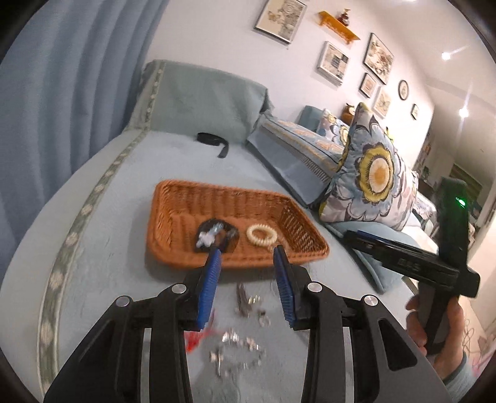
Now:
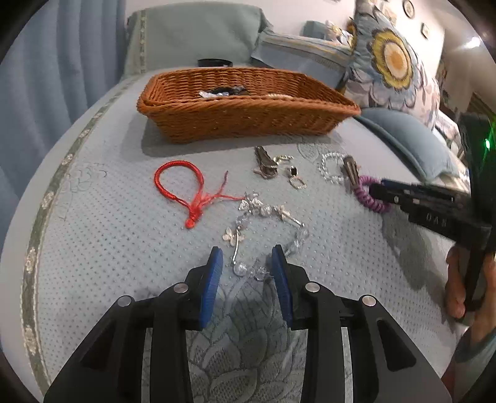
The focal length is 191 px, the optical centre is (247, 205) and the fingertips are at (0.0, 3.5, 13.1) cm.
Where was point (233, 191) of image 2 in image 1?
[218, 327]
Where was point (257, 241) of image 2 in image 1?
[233, 362]
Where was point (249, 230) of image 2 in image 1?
[227, 354]
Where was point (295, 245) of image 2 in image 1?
[258, 363]
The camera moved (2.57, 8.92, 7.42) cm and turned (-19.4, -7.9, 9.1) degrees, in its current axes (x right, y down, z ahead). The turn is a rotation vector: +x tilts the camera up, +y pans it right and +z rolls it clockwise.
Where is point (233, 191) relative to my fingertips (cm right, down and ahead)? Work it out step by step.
In image 1: (218, 327)
Lens distortion: too large to triangulate
Estimated depth ≈ 16.7 cm
Right of the camera = (x − centre x) × depth / focal length = (233 − 247) × 16.7 / 191 = -1.2 cm
Down from the camera = (y − centre y) × depth / focal length = (191 − 205) × 16.7 / 191 = -1.2 cm
From the fingertips = (right, down, depth) − fingertips = (-1.2, -1.2, 16.7) − (0.0, 3.5, 13.1) = (-1.2, -4.7, 3.6) cm
Between the fingers? no
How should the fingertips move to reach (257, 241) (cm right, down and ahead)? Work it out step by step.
In image 1: (233, 362)
Lens distortion: too large to triangulate
Estimated depth ≈ 13.8 cm
Right of the camera = (x − centre x) × depth / focal length = (257 − 247) × 13.8 / 191 = 0.7 cm
Down from the camera = (y − centre y) × depth / focal length = (241 − 205) × 13.8 / 191 = 2.6 cm
From the fingertips = (right, down, depth) − fingertips = (0.7, 2.6, 13.8) − (0.0, 3.5, 13.1) = (0.7, -0.9, 0.7) cm
Between the fingers? maybe
